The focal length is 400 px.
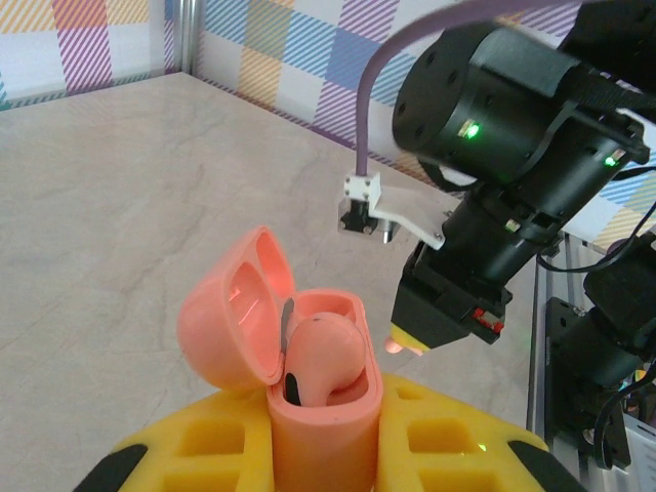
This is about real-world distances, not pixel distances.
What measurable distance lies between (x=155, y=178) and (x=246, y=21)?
1.357 ft

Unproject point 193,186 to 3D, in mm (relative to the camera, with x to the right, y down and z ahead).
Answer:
(-160, -76, 500)

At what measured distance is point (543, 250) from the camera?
24.5 cm

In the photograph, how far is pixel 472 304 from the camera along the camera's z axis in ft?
0.787

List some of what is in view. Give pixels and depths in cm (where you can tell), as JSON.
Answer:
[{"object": "lid", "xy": [232, 308]}, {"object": "charging case", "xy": [324, 429], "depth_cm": 6.3}]

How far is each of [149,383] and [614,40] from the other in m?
0.350

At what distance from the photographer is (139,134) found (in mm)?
561

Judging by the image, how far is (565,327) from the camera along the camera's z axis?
0.456 meters

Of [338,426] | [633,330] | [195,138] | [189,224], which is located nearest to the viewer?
[338,426]

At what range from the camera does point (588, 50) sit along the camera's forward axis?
0.206m

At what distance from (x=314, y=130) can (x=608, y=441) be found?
642 millimetres

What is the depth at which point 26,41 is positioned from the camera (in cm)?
53.9

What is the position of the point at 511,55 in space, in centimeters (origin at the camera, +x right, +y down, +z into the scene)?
(8.1, -8.2, 17.1)

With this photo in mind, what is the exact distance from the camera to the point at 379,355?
1.217 feet

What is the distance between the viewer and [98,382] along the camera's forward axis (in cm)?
28.7

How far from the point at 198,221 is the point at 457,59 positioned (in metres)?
0.342

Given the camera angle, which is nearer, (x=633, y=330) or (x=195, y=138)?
(x=633, y=330)

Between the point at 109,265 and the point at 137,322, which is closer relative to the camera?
the point at 137,322
